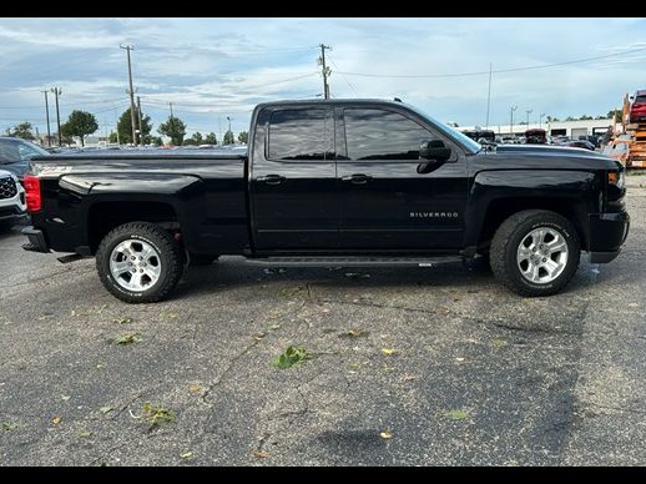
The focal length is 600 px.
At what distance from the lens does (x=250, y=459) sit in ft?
10.1

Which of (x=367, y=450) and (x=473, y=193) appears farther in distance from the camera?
(x=473, y=193)

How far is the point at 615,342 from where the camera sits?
4524 millimetres

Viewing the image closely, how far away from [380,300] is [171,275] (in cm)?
207

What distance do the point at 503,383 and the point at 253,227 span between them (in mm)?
2868

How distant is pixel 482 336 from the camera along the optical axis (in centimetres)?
477

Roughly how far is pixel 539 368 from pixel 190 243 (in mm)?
3417

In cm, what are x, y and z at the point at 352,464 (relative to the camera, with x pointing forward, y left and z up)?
(301, -15, -112)

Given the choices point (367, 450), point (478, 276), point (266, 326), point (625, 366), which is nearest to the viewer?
point (367, 450)

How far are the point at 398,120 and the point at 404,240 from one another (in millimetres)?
1160

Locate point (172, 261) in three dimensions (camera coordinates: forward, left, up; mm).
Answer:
(5910, 1468, -188)

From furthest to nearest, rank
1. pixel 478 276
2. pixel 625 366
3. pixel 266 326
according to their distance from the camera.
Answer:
pixel 478 276, pixel 266 326, pixel 625 366

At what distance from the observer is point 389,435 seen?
3.27 meters

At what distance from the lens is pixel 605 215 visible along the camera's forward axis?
566 cm

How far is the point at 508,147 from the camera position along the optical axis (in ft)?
20.1

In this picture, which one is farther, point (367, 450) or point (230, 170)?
point (230, 170)

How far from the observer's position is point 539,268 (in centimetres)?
571

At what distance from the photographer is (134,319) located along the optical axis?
5.52 metres

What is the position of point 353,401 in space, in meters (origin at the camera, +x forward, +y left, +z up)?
(3.73, -0.19, -0.99)

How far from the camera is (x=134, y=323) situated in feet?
17.7

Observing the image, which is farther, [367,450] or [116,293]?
[116,293]

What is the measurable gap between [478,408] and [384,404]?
558 millimetres

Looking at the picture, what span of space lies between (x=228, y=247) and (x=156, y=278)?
0.79 meters
